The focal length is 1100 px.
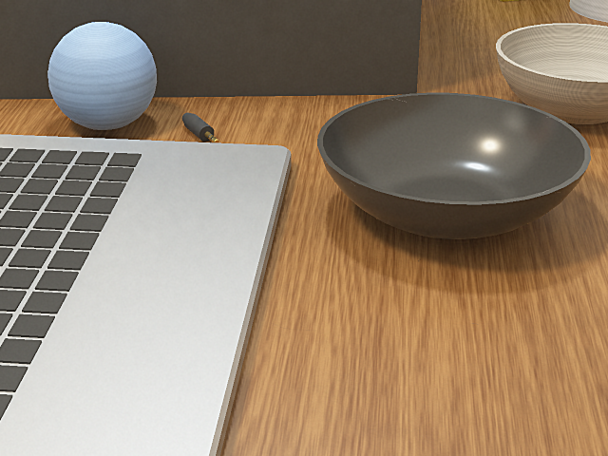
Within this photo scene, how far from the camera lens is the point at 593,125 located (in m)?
0.702

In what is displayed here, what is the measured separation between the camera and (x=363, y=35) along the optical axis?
72.8cm

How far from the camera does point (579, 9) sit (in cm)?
90.5

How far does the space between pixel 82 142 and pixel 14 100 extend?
4.58 inches

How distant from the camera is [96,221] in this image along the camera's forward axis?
0.560 m

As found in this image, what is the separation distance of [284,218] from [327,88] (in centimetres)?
18.0

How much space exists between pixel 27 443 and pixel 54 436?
0.010m

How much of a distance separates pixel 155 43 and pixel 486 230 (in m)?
0.291

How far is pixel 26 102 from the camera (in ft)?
2.414

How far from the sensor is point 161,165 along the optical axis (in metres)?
0.621

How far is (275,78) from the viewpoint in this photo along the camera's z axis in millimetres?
740

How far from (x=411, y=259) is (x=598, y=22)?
423 mm

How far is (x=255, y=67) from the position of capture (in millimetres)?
736

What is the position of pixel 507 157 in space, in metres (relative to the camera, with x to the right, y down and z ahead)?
(0.116, -0.040, 0.626)

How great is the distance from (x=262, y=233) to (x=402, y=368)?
117 millimetres

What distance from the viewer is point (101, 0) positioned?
2.330ft

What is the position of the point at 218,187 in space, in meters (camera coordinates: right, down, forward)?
(-0.047, -0.022, 0.597)

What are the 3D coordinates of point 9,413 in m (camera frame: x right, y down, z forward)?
(-0.114, 0.072, 0.424)
